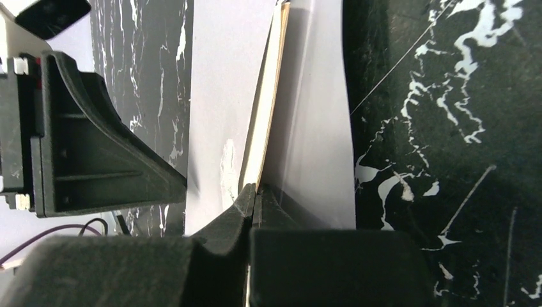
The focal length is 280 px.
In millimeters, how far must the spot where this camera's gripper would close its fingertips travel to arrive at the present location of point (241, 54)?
74

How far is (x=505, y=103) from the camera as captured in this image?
0.071m

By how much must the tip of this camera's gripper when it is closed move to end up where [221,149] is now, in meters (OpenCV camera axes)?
(-0.025, -0.022, 0.032)

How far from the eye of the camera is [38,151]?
6.44 inches

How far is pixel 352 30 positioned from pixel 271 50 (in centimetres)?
4.2

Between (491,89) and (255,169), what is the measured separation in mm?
105

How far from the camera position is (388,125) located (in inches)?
3.77

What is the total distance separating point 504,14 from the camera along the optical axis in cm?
6.9

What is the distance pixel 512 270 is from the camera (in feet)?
0.245

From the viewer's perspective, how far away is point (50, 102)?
0.539 feet

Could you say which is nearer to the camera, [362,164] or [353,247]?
[353,247]

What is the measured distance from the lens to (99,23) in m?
0.425

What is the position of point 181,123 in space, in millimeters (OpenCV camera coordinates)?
(-75, -28, 232)

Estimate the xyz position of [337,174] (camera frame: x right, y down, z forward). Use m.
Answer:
(0.027, 0.008, 0.114)

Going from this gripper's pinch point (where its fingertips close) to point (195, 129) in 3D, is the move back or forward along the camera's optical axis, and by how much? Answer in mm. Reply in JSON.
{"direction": "forward", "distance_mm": 58}

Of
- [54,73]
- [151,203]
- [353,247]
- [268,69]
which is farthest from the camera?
[151,203]

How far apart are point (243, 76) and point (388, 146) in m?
0.089

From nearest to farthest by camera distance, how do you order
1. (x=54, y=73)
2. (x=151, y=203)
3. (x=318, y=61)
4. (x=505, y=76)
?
(x=505, y=76), (x=318, y=61), (x=54, y=73), (x=151, y=203)

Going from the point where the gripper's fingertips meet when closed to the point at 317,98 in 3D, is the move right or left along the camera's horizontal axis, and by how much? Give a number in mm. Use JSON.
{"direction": "right", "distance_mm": 27}

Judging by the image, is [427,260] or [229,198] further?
[229,198]

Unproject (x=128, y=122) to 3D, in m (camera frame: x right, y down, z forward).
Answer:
(-0.190, -0.045, 0.368)

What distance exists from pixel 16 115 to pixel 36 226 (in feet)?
2.145

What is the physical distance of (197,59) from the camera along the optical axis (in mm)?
191

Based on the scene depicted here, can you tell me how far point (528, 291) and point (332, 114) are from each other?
0.078 m

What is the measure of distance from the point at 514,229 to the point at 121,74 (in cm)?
41.2

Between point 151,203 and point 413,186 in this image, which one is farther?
point 151,203

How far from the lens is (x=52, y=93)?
165 millimetres
